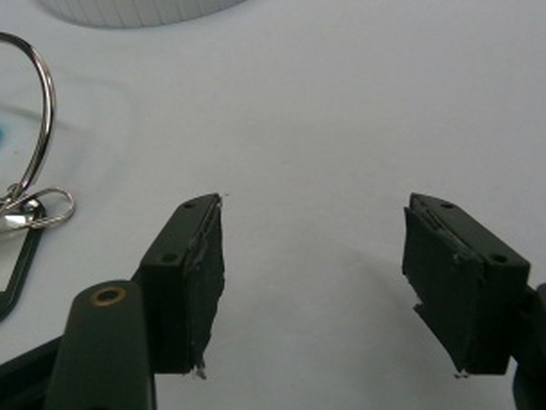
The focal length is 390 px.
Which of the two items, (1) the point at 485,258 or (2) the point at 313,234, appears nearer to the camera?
(1) the point at 485,258

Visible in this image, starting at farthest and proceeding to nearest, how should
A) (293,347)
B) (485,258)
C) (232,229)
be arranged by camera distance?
(232,229)
(293,347)
(485,258)

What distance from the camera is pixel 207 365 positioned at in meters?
0.110

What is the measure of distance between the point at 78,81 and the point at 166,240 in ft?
0.463

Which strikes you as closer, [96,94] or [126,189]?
[126,189]

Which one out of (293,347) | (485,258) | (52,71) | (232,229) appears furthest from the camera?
(52,71)

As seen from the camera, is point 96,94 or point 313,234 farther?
point 96,94

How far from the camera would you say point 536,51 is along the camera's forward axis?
168 mm

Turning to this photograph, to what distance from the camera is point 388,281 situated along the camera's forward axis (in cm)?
11.9

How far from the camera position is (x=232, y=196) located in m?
0.140

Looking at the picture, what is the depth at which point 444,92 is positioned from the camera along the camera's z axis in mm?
159

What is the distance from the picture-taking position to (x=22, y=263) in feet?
0.424

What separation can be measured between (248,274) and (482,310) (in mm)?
72

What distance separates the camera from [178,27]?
197 mm

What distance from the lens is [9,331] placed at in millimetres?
120

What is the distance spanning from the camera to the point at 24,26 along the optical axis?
209 millimetres

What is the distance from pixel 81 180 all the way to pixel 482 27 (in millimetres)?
188

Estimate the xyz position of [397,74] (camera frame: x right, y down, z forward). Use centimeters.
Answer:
(5.4, -5.6, 16.6)

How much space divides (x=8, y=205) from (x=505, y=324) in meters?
0.143

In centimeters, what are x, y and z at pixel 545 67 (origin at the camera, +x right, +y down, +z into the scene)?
(11.6, -5.9, 16.2)

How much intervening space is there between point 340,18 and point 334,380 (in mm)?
164

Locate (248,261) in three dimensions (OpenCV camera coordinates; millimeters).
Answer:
(-8, 18, 126)

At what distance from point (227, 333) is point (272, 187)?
0.172 ft
